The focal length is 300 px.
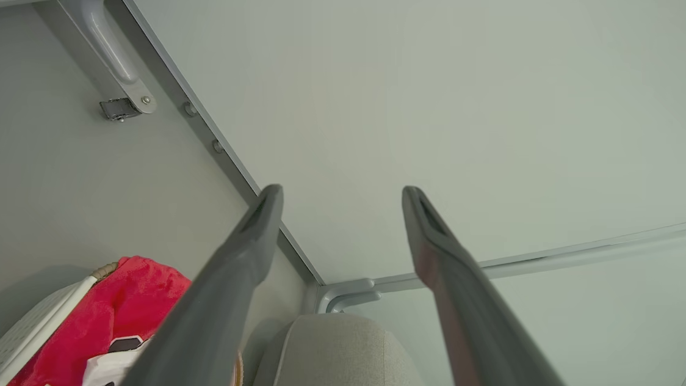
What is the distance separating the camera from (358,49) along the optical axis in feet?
1.734

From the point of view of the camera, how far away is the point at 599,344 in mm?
975

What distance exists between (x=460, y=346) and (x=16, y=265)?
535 millimetres

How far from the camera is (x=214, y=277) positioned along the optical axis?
0.231 feet

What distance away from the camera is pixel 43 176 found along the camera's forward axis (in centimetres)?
39.9

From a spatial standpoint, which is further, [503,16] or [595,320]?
[595,320]

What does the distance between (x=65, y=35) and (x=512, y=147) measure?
2.824 ft

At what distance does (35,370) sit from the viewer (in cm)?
27.3

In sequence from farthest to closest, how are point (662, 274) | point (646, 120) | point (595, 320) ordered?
point (595, 320) → point (662, 274) → point (646, 120)

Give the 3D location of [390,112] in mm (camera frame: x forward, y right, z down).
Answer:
(598, 99, -164)

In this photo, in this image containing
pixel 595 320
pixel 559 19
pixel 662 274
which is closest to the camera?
pixel 559 19

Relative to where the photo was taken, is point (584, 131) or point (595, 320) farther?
point (595, 320)

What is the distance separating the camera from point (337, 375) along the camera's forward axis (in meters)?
0.561

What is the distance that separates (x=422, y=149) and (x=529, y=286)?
1.764 feet

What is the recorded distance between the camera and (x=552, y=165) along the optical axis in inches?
24.71

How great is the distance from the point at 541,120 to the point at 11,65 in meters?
0.889

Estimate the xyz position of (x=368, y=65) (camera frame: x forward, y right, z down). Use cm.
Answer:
(54.4, 5.0, -24.0)

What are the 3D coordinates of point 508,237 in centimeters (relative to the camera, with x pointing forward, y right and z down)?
(77.5, 42.7, 11.3)

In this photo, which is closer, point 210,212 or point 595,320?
point 210,212

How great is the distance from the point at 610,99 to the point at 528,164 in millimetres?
178

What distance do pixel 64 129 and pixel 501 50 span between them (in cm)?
73.2

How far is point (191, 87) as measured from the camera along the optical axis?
606 mm

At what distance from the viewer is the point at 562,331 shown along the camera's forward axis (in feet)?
3.148
